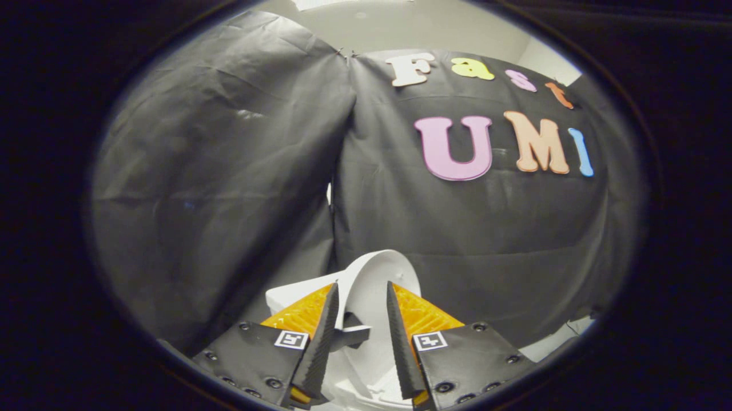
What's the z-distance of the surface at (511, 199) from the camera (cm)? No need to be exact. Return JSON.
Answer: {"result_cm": 55}
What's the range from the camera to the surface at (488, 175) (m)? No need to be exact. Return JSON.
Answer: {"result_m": 0.58}
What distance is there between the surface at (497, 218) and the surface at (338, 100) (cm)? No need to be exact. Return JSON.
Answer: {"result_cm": 83}
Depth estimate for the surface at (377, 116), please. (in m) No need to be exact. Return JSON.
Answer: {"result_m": 0.72}
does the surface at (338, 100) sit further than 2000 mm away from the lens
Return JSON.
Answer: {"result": false}
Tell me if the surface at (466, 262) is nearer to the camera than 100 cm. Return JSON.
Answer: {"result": true}
